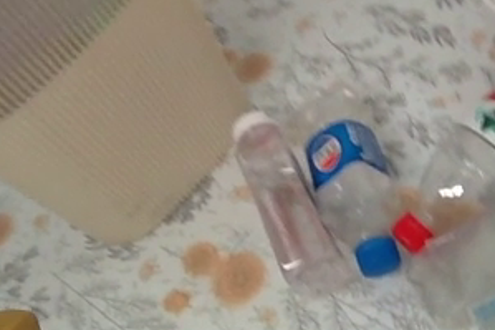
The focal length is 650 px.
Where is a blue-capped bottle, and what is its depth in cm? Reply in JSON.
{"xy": [355, 189], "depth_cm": 47.9}
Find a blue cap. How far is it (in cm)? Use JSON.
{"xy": [378, 254], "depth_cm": 45.3}
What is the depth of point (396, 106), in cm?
56.6
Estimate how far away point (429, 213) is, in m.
0.454
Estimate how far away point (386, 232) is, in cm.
47.0
